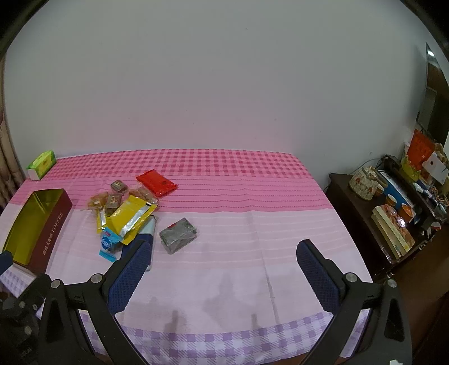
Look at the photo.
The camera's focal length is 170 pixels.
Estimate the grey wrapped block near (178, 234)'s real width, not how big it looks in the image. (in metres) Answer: 0.044 metres
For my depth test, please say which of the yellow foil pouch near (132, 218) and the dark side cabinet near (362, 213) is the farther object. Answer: The dark side cabinet
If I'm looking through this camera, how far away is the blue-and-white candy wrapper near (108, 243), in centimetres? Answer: 24.5 centimetres
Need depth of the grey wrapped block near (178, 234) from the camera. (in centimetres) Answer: 28.3 centimetres
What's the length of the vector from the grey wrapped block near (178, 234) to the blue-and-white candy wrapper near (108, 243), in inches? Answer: 5.2 inches
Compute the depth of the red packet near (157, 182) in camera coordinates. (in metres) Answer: 0.408 metres
